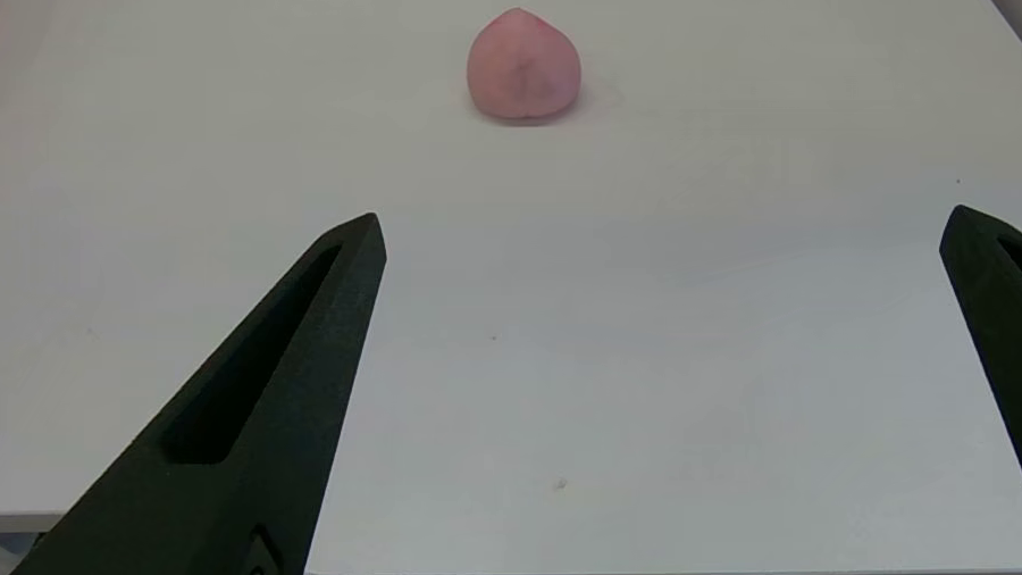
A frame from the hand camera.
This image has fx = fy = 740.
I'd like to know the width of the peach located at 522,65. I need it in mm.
63 mm
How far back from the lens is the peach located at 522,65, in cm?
39.6 cm
